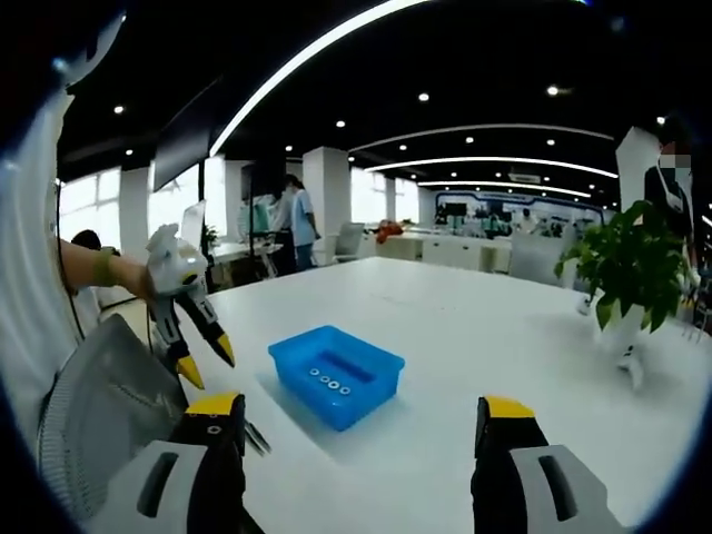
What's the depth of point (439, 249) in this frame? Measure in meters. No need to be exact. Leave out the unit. 2.67
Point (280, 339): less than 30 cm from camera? no
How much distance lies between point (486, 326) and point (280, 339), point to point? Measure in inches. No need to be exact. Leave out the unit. 18
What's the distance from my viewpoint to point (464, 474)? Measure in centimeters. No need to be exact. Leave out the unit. 16
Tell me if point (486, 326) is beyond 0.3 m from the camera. yes
